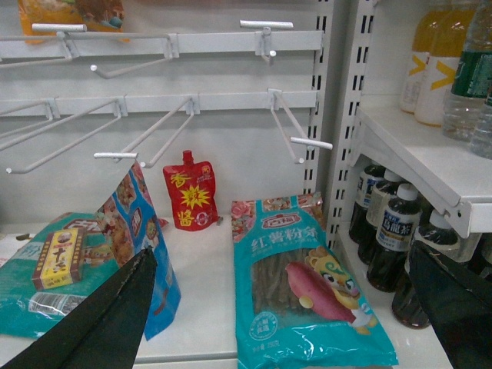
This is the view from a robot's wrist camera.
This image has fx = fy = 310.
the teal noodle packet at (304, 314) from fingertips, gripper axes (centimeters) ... 6.5 right, 28.7 down, 20.2 forward
